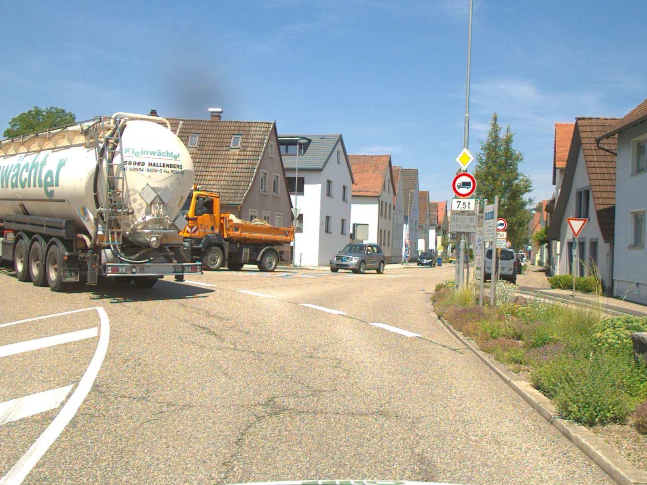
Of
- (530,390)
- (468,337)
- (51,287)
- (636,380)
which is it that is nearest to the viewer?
(636,380)

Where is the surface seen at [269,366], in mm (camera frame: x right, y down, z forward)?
(-638, 1392, 7684)

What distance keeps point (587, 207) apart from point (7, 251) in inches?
975

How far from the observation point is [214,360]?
798 cm

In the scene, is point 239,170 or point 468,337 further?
point 239,170

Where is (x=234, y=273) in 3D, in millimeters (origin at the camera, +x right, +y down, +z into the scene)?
(-3316, 1083, 24387)

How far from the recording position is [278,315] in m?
12.3

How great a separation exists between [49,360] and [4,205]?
513 inches

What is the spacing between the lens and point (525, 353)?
7.96m

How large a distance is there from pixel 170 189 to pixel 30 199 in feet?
17.3

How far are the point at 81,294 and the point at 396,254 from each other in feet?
213

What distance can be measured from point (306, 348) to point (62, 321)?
4536mm

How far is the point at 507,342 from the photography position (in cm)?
894

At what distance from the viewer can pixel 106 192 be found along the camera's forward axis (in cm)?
1335

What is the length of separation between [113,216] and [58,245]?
10.3 ft

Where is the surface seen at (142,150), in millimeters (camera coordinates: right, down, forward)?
(-3774, -1833, 13537)

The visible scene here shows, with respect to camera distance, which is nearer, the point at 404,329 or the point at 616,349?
the point at 616,349

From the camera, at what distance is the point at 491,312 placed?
11959 millimetres

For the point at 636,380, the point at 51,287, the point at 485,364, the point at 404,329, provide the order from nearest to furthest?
the point at 636,380 → the point at 485,364 → the point at 404,329 → the point at 51,287

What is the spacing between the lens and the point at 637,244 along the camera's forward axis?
80.9 ft

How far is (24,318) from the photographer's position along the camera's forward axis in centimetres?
1120

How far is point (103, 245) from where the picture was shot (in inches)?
534

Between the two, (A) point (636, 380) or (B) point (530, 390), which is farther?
(B) point (530, 390)
